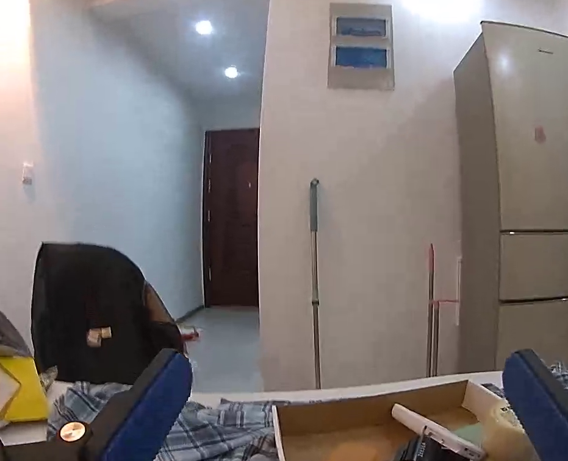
closer one (the surface at <287, 243>, the surface at <551, 44>): surface at <551, 44>
farther item, the surface at <377, 249> vs the surface at <235, 156>: surface at <235, 156>
the surface at <233, 324> distance from the surface at <287, 243> (m): 2.32
the surface at <232, 2> vs the surface at <233, 324> closest: surface at <232, 2>
the surface at <476, 188> distance to camera (m): 1.38
